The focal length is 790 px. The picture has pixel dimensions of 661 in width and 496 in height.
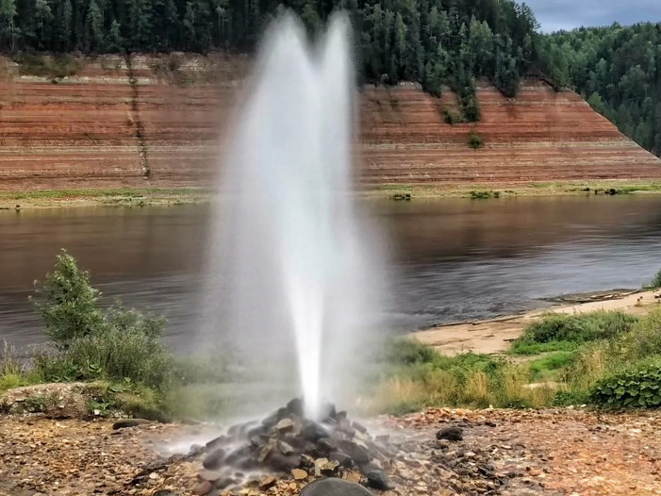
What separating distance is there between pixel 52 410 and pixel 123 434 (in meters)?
2.00

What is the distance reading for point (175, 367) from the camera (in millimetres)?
17238

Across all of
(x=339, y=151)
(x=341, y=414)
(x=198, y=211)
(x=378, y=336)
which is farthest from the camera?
(x=198, y=211)

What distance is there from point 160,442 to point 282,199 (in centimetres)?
646

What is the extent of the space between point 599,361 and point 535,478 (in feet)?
24.5

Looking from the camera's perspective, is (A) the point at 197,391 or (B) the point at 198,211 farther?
(B) the point at 198,211

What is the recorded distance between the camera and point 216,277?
35.5 metres

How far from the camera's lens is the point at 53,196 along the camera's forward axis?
73.9 m

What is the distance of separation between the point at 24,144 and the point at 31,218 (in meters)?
19.8

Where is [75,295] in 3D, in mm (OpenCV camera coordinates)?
(-5967, 1116, 18587)

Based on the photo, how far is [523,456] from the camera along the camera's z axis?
35.5 ft

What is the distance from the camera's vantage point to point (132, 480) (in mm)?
9921

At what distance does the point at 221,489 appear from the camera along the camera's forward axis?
9353 mm

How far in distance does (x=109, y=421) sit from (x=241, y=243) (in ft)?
51.3

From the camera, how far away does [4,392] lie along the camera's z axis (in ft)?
45.9

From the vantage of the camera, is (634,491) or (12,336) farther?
(12,336)

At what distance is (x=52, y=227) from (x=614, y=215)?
44.1 metres

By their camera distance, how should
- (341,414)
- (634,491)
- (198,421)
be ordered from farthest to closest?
(198,421) → (341,414) → (634,491)

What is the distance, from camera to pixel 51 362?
16963 millimetres

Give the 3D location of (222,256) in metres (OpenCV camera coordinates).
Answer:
(-5.69, 0.47, 41.62)

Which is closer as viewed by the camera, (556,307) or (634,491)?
(634,491)

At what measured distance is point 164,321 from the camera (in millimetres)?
19972

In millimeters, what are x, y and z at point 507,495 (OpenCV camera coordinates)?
(2084, 2912, 9408)
